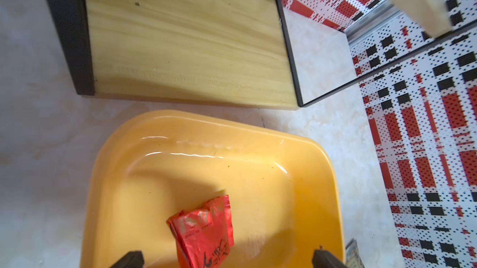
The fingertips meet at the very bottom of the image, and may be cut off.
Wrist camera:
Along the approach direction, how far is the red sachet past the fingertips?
The gripper's remaining advance to be level with the red sachet is 4.5 cm.
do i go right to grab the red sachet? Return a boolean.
false
